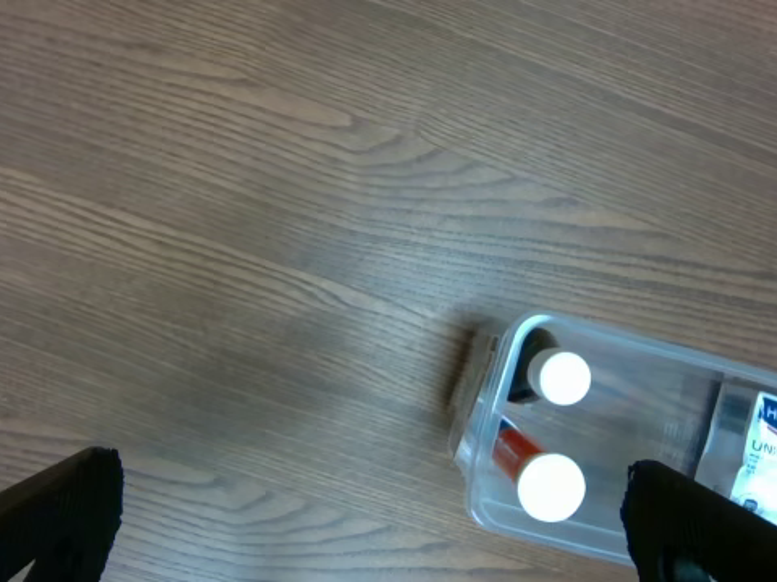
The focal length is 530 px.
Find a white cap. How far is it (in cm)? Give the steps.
Position in the image: (551, 482)
Edge pixels: (517, 487), (585, 487)
Span in the image = 585 - 517 = 68 px
Real span ≈ 3.5 cm
Distance from the camera = focal length * real span / span in the image = 530 * 3.5 / 68 = 27.3 cm
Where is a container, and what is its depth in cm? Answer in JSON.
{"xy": [666, 409], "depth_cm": 41.8}
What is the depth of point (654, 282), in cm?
41.7
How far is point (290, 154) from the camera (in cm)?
38.7
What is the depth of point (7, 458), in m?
0.366
